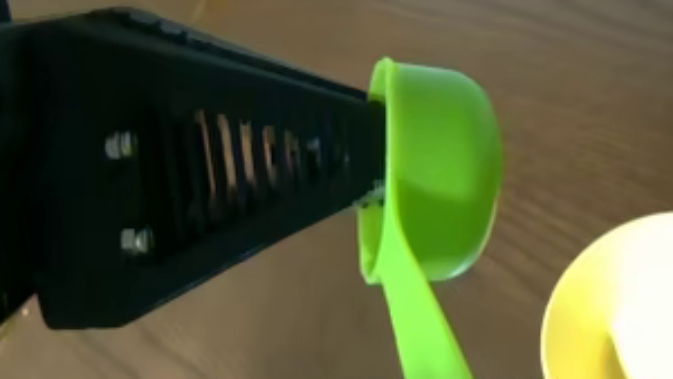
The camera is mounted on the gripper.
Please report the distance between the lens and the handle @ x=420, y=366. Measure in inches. approximately 4.0 in
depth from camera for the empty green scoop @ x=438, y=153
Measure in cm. approximately 14.6 cm
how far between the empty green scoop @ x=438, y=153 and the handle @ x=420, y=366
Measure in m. approximately 0.055 m
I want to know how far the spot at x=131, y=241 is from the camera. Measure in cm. approximately 15.6 cm
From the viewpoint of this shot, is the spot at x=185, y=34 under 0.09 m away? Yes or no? no
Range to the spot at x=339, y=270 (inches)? approximately 23.4 in
